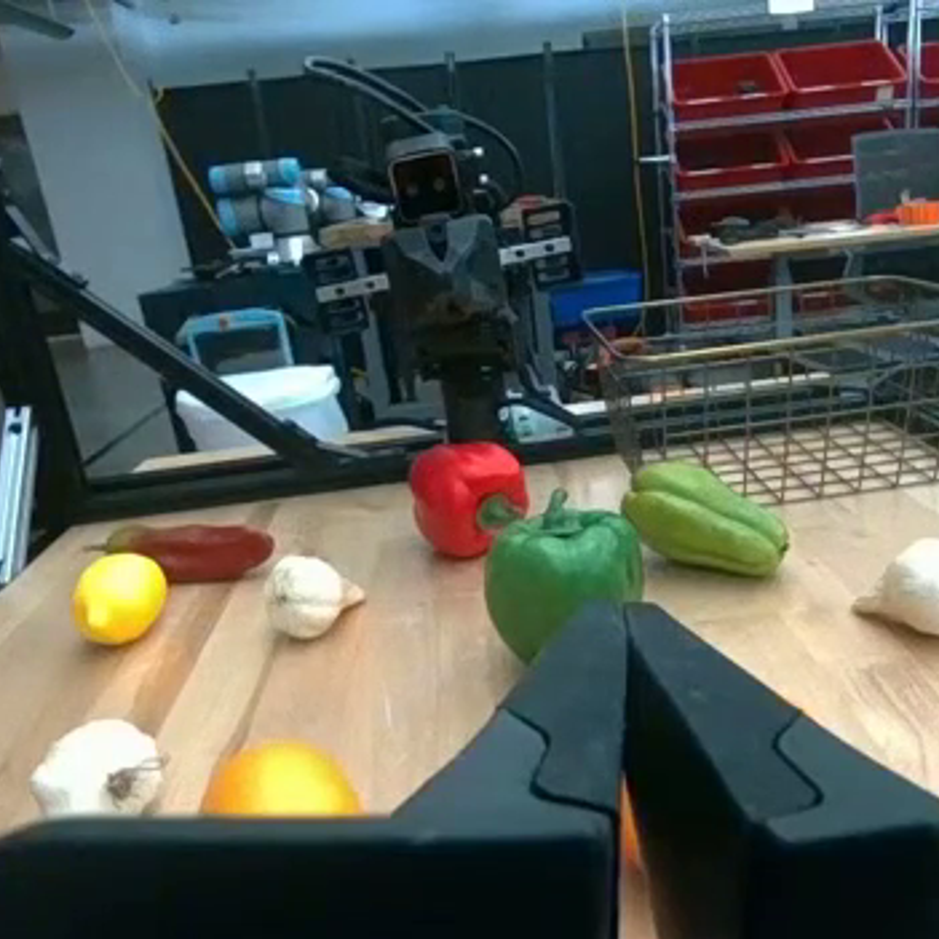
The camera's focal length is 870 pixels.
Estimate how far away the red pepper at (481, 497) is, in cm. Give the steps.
Actual span ~ 7.3 cm
Edge pixels: (416, 508), (524, 490)
Span in pixels = sqrt((524 - 416)**2 + (508 - 490)**2) = 109 px
Distance from the camera = focal length * actual span / span in pixels = 870 * 7.3 / 109 = 58.3 cm
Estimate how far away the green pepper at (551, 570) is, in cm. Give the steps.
Actual span ~ 8.1 cm
Edge pixels: (487, 606), (630, 527)
Span in pixels = sqrt((630 - 487)**2 + (606 - 527)**2) = 163 px
Distance from the camera = focal length * actual span / span in pixels = 870 * 8.1 / 163 = 43.2 cm
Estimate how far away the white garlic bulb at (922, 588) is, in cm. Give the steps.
Actual span ~ 4.5 cm
Edge pixels: (911, 626), (938, 539)
Span in pixels = sqrt((938 - 911)**2 + (626 - 539)**2) = 91 px
Distance from the camera = focal length * actual span / span in pixels = 870 * 4.5 / 91 = 43.0 cm
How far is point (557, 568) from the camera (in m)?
0.41
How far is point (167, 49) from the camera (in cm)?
407.0
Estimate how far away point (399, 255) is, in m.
0.55
